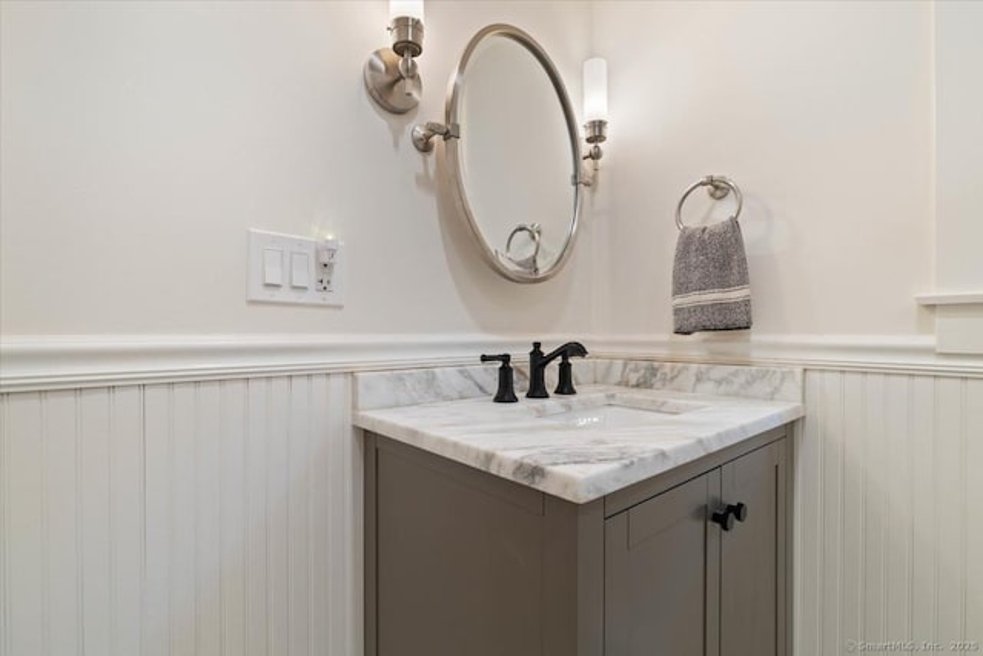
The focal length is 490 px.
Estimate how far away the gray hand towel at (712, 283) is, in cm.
110.2
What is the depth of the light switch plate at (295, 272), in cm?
86.3
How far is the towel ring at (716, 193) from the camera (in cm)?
117.4
